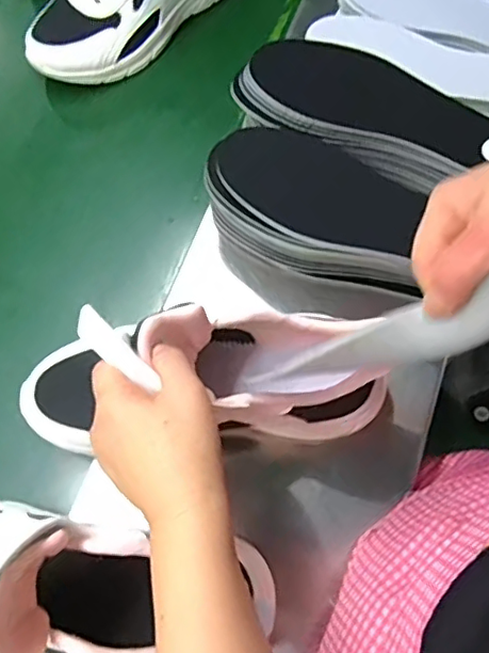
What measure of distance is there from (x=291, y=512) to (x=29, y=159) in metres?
0.42

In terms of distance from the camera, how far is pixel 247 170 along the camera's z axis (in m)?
0.49

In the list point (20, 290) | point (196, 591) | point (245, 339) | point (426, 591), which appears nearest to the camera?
point (196, 591)

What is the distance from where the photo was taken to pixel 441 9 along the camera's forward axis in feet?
1.88

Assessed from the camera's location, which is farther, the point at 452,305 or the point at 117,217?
the point at 117,217

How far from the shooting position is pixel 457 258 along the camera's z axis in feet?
0.89

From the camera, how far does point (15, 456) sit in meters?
0.51

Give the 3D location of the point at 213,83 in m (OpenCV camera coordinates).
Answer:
(-0.034, -0.267, 0.647)

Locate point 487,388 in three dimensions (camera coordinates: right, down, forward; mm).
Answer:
(447, 114, 1131)

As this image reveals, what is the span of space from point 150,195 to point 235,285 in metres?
0.12

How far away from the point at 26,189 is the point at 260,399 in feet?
1.14

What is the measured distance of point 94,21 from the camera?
58.3 cm

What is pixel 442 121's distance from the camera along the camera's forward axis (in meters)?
0.47

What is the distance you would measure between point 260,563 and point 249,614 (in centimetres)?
15.3

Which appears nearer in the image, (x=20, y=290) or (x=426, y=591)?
(x=426, y=591)

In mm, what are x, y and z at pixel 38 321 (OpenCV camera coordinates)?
(-186, -5, 530)

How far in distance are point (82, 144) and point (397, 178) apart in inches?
12.49

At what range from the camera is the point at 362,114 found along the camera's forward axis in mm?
467

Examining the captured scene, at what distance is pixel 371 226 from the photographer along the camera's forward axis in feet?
1.62

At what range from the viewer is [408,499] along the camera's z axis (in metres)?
0.44

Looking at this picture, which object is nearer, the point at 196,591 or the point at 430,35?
the point at 196,591

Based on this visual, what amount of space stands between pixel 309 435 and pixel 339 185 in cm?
20.2

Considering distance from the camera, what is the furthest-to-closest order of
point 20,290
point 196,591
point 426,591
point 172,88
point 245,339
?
point 172,88, point 20,290, point 245,339, point 426,591, point 196,591
